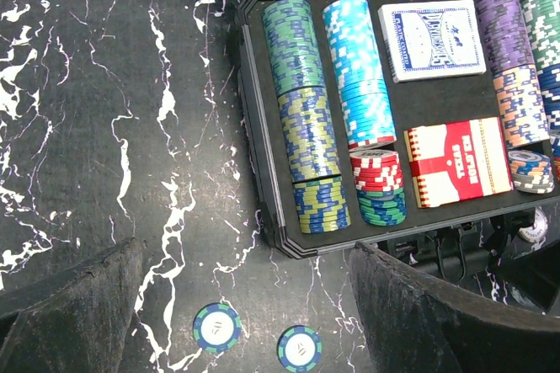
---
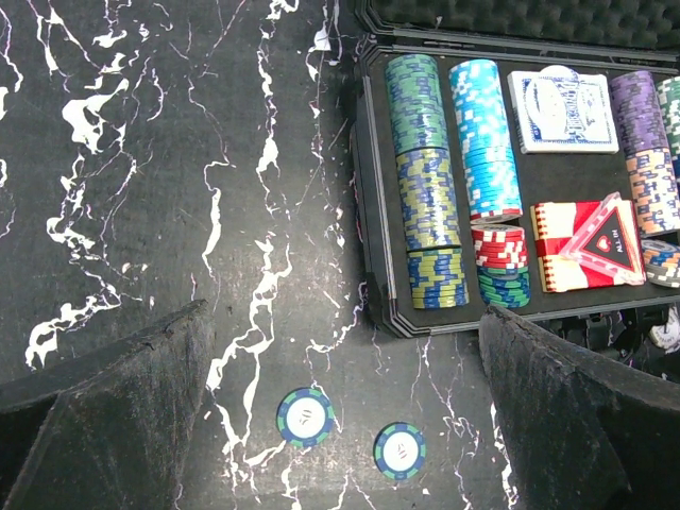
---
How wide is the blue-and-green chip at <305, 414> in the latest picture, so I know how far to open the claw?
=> ~4.0 cm
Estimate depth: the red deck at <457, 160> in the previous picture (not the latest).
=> ~29.8 cm
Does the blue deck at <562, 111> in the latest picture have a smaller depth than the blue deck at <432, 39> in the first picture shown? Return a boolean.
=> false
